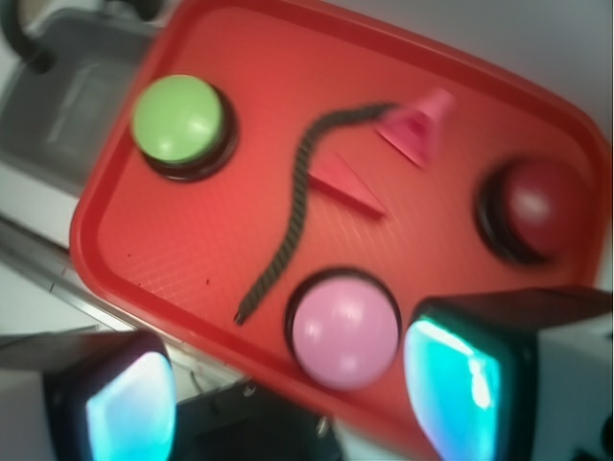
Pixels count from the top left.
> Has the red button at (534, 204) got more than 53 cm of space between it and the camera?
No.
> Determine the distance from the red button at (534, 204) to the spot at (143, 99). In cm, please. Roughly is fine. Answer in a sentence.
The actual distance between the red button at (534, 204) and the spot at (143, 99) is close to 30 cm.
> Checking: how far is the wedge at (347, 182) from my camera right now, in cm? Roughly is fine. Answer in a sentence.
In this image, the depth of the wedge at (347, 182) is roughly 25 cm.
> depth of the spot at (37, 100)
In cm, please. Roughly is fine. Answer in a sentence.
The depth of the spot at (37, 100) is 28 cm.
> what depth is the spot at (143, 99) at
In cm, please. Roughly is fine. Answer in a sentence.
The spot at (143, 99) has a depth from the camera of 24 cm.
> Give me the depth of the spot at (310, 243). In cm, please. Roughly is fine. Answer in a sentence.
The spot at (310, 243) appears at a camera distance of 25 cm.
